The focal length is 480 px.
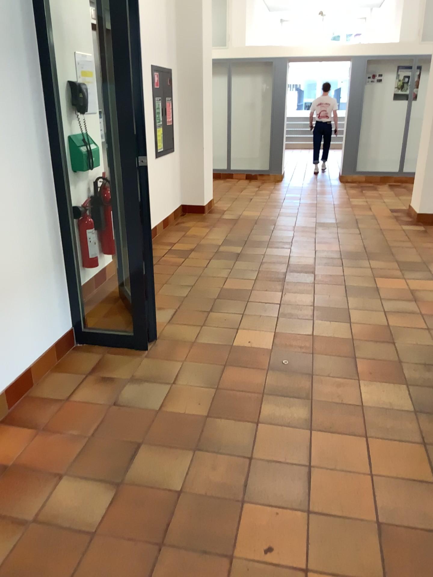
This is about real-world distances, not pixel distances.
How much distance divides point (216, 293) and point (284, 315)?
65cm

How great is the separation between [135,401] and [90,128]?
2.14 metres

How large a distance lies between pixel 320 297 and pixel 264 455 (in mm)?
1876

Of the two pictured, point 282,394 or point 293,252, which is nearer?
point 282,394

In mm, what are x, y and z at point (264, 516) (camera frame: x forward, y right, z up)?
(1791, 180, -874)

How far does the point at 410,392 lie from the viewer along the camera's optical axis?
2543mm

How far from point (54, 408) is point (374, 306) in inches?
93.0

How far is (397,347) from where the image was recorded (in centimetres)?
300

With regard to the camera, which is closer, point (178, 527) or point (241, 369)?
point (178, 527)

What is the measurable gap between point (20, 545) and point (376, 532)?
4.15 ft

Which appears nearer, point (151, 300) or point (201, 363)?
point (201, 363)

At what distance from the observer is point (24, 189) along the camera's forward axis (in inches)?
96.4

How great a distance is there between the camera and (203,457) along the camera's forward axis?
2.09 meters

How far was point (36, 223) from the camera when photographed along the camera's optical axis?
101 inches

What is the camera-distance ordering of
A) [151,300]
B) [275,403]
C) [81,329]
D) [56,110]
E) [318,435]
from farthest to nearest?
1. [151,300]
2. [81,329]
3. [56,110]
4. [275,403]
5. [318,435]

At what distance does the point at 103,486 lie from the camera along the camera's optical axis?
1.93 meters

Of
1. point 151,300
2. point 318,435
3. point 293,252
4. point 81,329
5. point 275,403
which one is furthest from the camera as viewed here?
point 293,252

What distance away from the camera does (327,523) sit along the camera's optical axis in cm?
176

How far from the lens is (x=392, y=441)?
85.5 inches

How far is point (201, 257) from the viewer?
4680 millimetres

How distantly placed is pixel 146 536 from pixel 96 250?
247cm

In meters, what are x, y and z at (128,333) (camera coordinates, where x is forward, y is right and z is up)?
(3.10, -0.56, -0.33)

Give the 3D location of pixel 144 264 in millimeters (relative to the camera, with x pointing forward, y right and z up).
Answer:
(3443, -511, 133)
